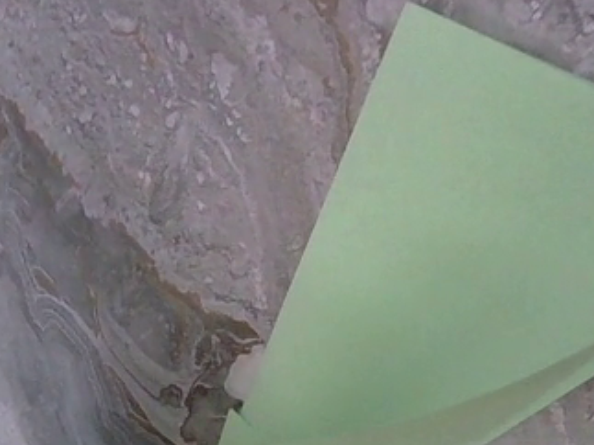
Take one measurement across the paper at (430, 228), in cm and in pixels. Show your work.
Physical size ≈ 6.9 cm
Edge pixels: (359, 121), (546, 405)
Size in the image = sqrt((546 - 359)^2 + (405 - 121)^2) = 340 px
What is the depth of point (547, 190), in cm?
12.8
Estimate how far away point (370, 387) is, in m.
0.156
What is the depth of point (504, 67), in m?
0.131
